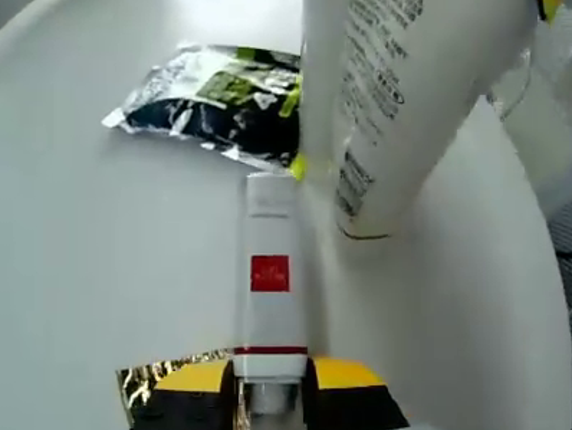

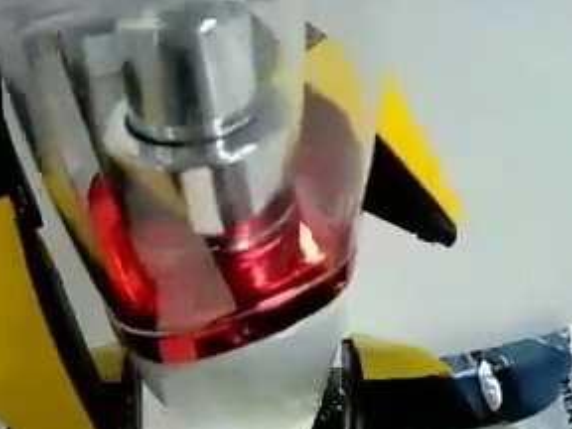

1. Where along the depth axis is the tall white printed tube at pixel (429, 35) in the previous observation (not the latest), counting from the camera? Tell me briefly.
Around 4.5 cm.
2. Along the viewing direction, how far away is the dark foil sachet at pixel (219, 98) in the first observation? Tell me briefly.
Approximately 20.2 cm.
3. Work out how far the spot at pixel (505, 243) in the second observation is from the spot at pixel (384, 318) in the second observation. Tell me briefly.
Estimated: 9.1 cm.
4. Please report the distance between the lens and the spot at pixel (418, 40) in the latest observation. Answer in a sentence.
Its depth is about 41.9 cm.
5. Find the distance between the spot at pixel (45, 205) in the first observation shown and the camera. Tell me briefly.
Around 17.0 cm.
